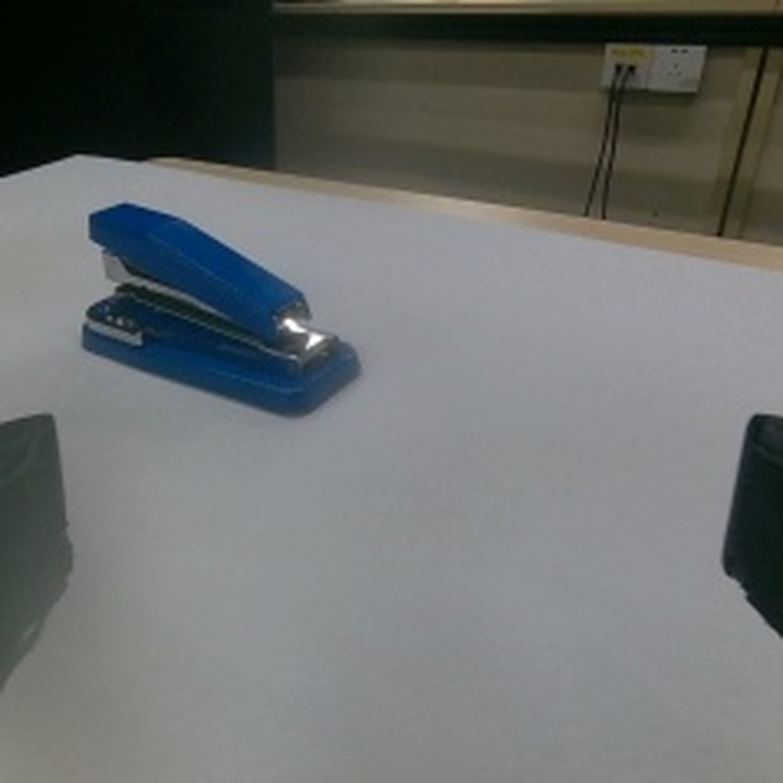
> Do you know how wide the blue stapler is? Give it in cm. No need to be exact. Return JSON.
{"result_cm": 6}
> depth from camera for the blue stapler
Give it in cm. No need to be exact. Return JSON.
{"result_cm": 31}
